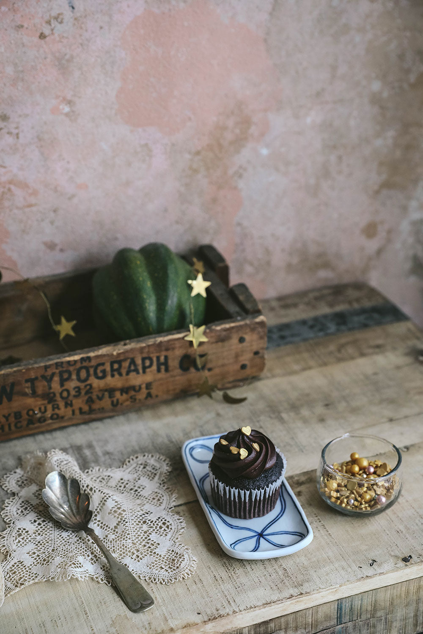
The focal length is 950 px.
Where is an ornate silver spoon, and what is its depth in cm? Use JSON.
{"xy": [79, 520], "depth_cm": 84.5}
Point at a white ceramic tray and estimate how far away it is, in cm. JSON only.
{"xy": [246, 531], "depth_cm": 83.6}
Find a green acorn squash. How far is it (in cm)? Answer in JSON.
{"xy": [146, 293], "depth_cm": 97.6}
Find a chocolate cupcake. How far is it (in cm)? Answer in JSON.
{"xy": [245, 474], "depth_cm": 83.1}
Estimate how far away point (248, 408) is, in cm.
98.6
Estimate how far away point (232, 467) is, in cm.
83.2
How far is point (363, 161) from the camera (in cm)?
114.0
